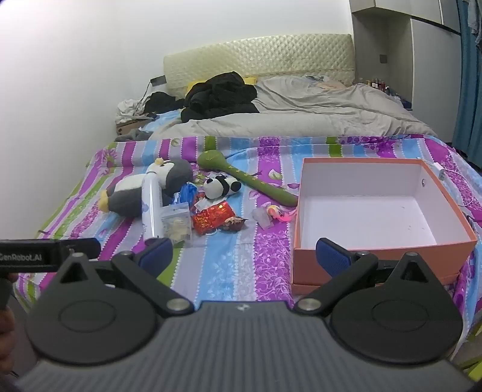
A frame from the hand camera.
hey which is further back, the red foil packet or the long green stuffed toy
the long green stuffed toy

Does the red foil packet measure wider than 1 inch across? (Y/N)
Y

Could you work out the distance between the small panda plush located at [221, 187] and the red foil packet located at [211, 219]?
approximately 4.8 inches

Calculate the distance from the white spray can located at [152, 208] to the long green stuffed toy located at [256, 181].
approximately 11.9 inches

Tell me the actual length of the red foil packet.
approximately 4.1 inches

